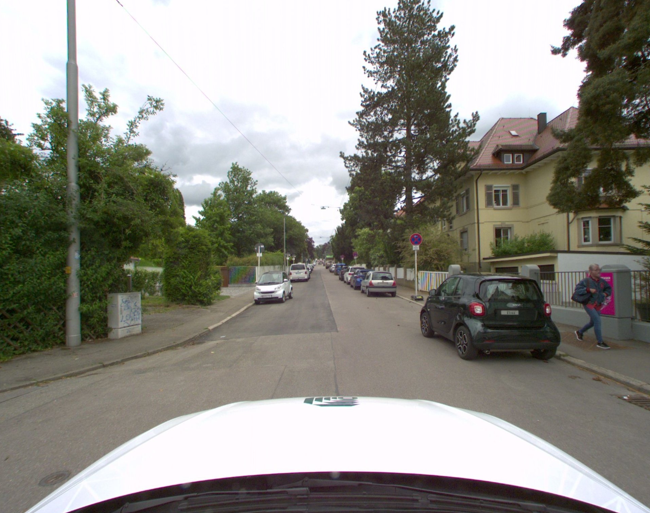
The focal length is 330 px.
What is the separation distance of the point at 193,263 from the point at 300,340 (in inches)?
350

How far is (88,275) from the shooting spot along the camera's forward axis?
7407 mm

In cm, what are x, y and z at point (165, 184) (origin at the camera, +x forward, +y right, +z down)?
(810, -388, -171)

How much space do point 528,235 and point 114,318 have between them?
2741cm

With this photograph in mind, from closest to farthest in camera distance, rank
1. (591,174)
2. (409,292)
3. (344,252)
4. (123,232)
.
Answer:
(123,232)
(591,174)
(409,292)
(344,252)

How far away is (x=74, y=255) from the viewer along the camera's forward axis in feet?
23.7

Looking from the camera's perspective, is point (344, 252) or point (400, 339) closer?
point (400, 339)

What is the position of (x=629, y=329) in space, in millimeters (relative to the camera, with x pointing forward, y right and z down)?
(6538, 6158, 1461)

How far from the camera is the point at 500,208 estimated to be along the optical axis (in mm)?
25536

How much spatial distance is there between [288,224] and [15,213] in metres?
46.8

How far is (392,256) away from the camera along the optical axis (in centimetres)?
2606

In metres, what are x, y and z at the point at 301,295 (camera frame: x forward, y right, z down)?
(19.42, -1.42, 2.29)

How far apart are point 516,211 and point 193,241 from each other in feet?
77.5

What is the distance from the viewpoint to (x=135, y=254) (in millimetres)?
9678

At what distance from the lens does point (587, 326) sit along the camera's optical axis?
668cm

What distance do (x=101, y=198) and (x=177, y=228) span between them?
2587 millimetres

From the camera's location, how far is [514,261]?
19.3m

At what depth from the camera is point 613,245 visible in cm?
2112

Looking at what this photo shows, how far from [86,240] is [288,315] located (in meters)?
6.13

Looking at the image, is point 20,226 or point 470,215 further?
point 470,215

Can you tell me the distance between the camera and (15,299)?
6.23m

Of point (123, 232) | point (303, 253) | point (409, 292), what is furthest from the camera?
point (303, 253)

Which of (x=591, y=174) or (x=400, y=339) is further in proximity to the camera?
(x=591, y=174)
